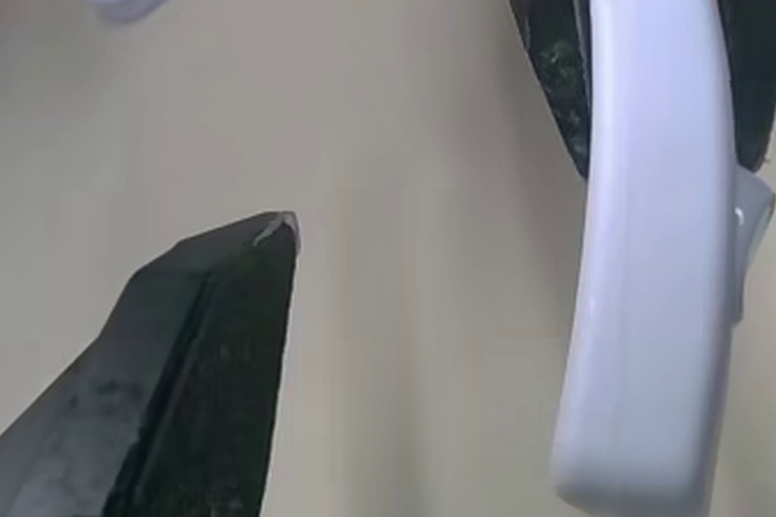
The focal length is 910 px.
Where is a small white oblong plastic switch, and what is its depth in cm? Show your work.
Pixel: (657, 309)
Edge pixels: (587, 241), (745, 254)
Size in pixels = √((745 - 587)² + (254 - 241)²) = 159 px
Physical size ≈ 1.5 cm
Distance from the camera = focal length · physical size / size in pixels = 910 · 1.5 / 159 = 8.6 cm
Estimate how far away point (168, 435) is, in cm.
6.4
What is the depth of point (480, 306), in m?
0.22
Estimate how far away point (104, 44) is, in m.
0.33
